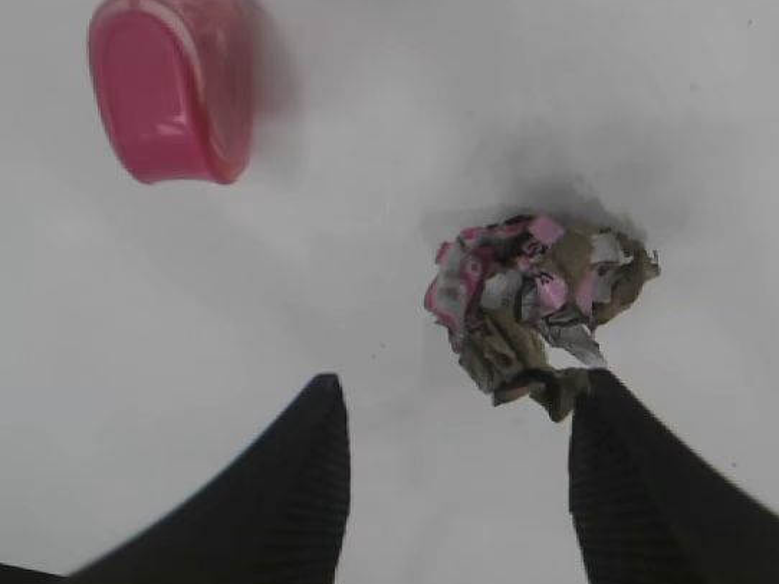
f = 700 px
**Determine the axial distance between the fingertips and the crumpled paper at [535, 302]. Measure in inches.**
Approximately 1.5 in.

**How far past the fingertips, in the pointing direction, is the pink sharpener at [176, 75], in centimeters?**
2.2 cm or so.

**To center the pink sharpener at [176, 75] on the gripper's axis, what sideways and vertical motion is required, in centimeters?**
The gripper should go 4.6 cm left and 5.0 cm up.

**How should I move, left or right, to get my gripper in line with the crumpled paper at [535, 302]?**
It's right for the crumpled paper at [535, 302].

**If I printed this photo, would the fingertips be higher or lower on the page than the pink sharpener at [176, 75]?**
In the photo, the fingertips appear lower than the pink sharpener at [176, 75].

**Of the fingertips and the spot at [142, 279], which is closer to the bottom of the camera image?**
The fingertips are nearer the bottom of the camera image than the spot at [142, 279].

